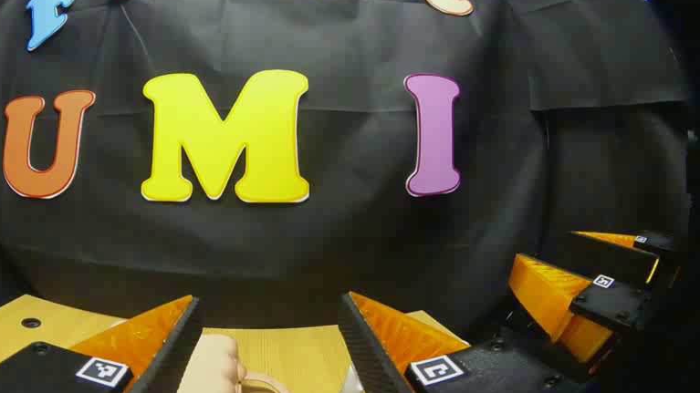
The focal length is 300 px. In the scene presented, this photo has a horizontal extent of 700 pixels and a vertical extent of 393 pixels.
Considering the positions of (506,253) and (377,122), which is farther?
(506,253)

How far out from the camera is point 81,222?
0.395 meters

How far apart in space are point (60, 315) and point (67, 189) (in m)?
0.346

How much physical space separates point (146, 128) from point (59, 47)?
1.316 feet

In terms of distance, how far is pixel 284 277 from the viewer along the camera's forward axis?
21.17 inches

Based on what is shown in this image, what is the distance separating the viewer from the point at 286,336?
1.776 ft

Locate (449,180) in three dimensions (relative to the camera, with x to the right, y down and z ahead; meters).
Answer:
(0.227, -0.037, 0.626)

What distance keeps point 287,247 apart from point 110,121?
0.461 m

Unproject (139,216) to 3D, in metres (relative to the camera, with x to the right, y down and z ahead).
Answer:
(-0.393, 0.052, 0.441)

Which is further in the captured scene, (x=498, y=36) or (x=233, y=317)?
(x=498, y=36)

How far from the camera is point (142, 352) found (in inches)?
2.52

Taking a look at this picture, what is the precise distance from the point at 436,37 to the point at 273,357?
881mm

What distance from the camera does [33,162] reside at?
0.340 meters

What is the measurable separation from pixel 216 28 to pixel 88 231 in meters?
0.559

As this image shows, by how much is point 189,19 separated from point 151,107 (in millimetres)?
244

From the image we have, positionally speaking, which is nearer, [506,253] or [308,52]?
[308,52]

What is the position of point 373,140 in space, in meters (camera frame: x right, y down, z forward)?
(0.050, -0.124, 0.568)

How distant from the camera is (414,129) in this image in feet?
1.950

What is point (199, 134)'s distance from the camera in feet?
1.531

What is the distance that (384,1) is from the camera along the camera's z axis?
56.8 centimetres

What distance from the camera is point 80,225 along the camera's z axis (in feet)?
1.292
